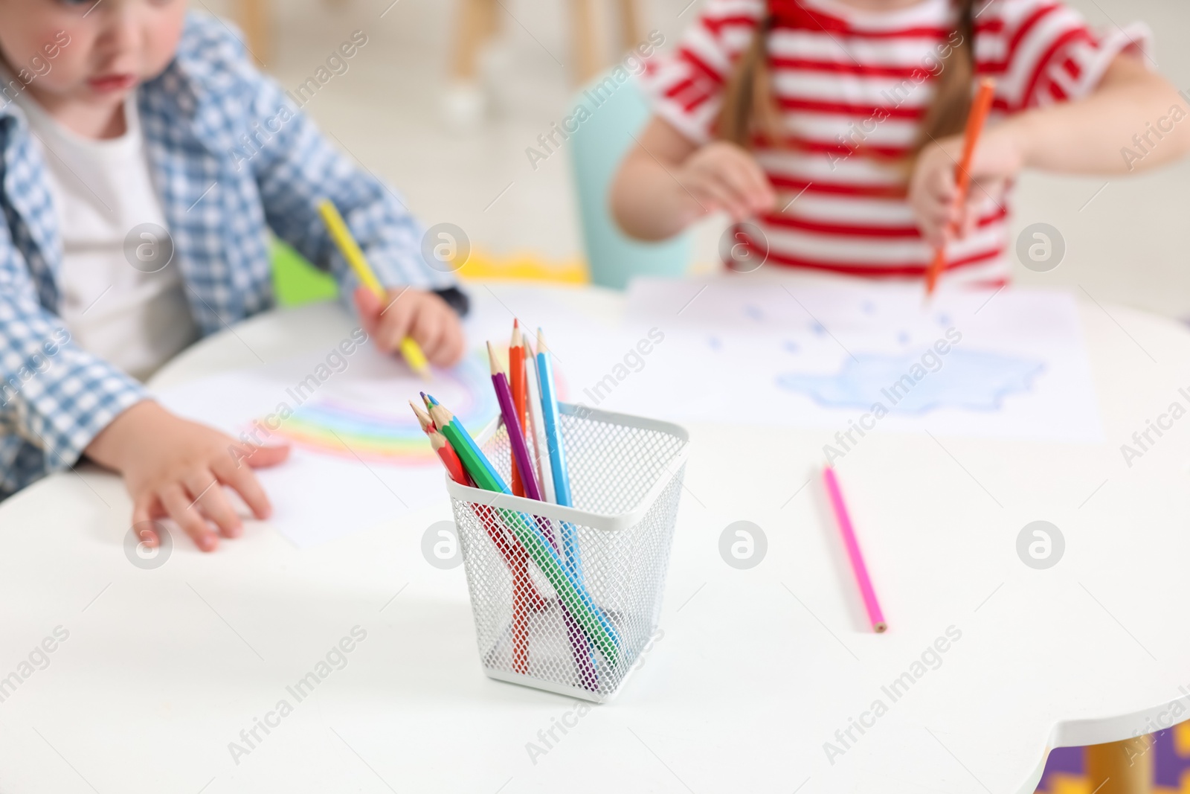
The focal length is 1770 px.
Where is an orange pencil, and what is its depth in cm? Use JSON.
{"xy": [964, 170], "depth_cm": 110.2}
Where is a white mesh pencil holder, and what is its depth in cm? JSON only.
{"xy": [575, 554], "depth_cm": 76.6}
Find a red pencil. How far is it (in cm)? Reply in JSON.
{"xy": [497, 538], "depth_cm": 76.9}
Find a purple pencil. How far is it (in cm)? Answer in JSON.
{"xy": [535, 494], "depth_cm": 78.5}
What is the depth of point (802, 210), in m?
1.37
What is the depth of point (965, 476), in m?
0.93
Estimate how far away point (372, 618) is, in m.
0.84
